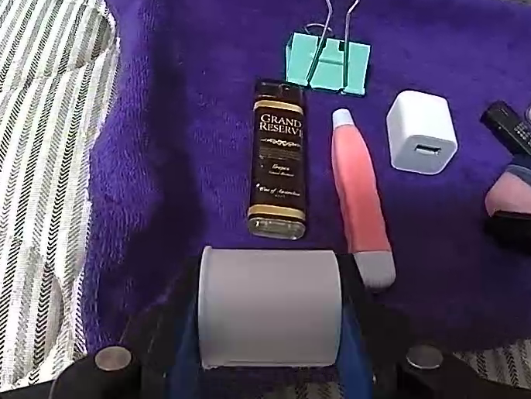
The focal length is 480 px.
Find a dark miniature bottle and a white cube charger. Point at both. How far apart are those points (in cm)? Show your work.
Dark miniature bottle: at (279, 170), depth ≈ 19.3 cm
White cube charger: at (419, 142), depth ≈ 20.3 cm
Offset in the image plane ≈ 6.3 cm
Depth offset = 20.3 - 19.3 = 1.0 cm
Distance = sqrt(offset in the image plane^2 + depth offset^2) = sqrt(6.3^2 + 1.0^2) = 6.4 cm
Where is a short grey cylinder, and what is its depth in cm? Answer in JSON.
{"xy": [268, 308], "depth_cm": 9.9}
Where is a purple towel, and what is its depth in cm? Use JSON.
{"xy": [467, 42], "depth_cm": 28.9}
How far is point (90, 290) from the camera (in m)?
0.115
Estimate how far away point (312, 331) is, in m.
0.099
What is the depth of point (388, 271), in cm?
17.1
